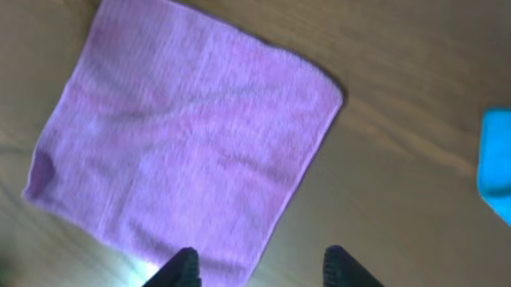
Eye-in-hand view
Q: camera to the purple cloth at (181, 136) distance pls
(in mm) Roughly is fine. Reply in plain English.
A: Maybe 372 mm.
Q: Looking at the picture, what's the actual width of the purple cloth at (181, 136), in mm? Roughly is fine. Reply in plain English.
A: About 300 mm across.
